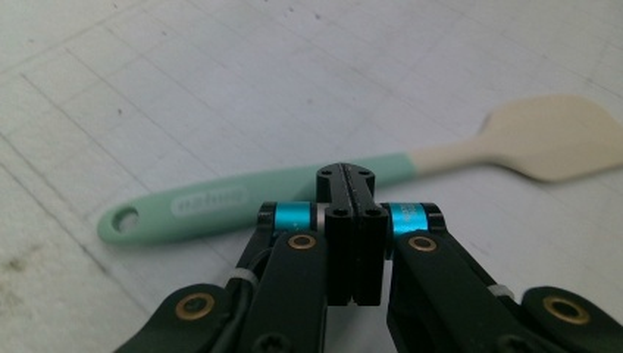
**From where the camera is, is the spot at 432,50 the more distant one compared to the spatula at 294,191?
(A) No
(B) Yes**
B

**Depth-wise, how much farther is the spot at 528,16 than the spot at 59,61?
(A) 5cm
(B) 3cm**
A

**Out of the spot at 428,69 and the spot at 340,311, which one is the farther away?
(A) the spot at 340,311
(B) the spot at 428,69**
B

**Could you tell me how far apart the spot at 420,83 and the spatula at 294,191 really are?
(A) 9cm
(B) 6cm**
A

